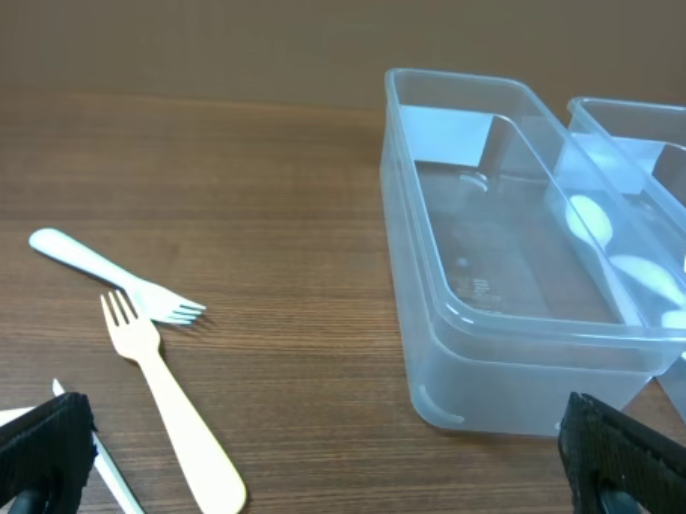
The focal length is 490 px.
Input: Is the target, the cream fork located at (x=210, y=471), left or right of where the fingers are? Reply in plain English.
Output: I'm going with left.
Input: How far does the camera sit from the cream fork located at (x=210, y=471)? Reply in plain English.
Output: That's 24.0 centimeters.
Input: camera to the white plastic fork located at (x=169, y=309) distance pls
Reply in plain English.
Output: It's roughly 31.9 centimeters from the lens.
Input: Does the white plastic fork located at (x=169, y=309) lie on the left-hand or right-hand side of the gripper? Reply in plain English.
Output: From what I can see, left.
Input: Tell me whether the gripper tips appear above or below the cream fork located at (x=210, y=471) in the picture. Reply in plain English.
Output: In the picture, the gripper tips are above the cream fork located at (x=210, y=471).
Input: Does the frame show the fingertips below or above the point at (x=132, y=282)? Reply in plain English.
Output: In the frame, the fingertips are below the point at (x=132, y=282).
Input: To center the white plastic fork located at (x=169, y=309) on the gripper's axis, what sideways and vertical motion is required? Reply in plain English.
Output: Shift 10.4 centimeters left and 10.7 centimeters down.
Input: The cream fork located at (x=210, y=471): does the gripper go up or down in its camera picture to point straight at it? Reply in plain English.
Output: Down, toward the cream fork located at (x=210, y=471).
